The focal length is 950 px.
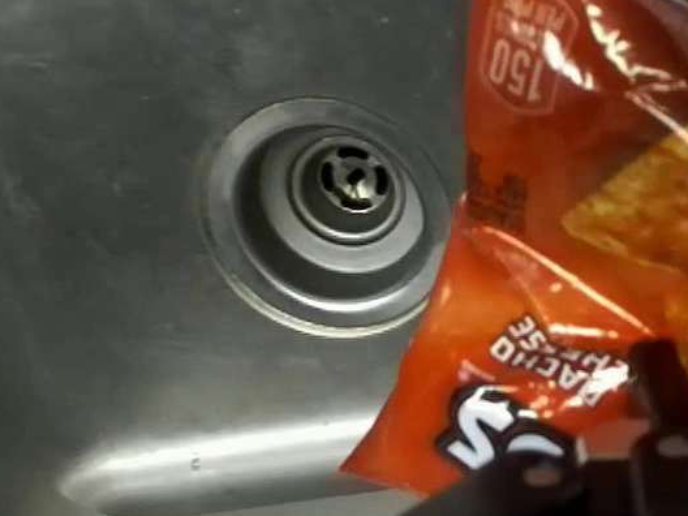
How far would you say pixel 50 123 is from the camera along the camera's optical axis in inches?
17.26

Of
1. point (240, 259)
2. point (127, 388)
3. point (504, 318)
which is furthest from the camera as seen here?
point (127, 388)

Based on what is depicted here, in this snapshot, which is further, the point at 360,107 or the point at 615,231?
the point at 360,107

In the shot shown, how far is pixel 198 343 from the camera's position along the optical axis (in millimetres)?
480

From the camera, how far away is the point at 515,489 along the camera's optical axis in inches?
4.41

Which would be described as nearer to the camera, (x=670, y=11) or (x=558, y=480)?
(x=558, y=480)

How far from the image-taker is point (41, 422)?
19.43 inches

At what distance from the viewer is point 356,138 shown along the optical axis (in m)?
0.427

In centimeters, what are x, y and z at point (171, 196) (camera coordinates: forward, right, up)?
(44.8, -7.5, 2.7)

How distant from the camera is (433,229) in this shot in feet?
1.414

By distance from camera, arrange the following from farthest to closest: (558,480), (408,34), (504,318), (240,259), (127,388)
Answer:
(127,388), (240,259), (408,34), (504,318), (558,480)

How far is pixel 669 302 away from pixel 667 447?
36 millimetres

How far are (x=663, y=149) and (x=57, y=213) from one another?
0.362 m

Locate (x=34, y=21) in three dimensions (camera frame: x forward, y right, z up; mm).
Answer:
(418, -123, 96)

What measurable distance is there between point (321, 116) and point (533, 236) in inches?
10.61

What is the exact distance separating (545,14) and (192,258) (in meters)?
0.332

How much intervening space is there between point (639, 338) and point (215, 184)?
318 mm

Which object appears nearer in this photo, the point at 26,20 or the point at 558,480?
the point at 558,480

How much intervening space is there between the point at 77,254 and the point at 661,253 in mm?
365

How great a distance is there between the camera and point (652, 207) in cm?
14.4

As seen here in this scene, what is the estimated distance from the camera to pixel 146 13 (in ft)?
1.337

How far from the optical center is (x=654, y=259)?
5.71 inches

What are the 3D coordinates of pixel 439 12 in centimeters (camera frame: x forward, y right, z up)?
(37.9, 3.8, 9.7)
